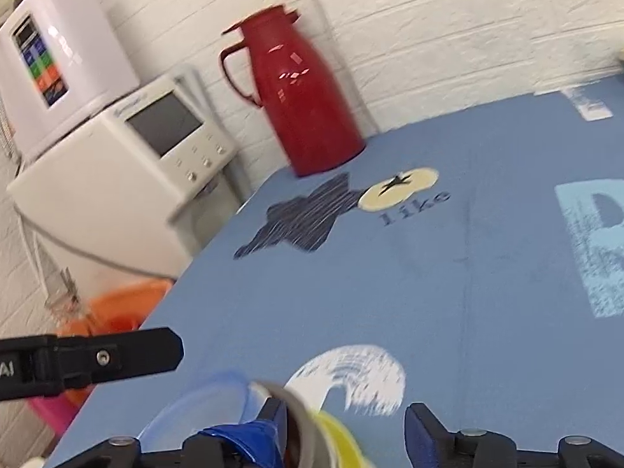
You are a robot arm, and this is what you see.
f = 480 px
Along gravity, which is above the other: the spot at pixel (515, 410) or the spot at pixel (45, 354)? spot at pixel (45, 354)
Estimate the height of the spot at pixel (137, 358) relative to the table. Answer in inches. 6.0
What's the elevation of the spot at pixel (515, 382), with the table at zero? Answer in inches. 0.0
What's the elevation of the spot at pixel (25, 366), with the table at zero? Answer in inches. 7.1
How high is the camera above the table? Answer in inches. 8.9
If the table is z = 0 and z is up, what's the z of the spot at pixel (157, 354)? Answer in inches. 5.8
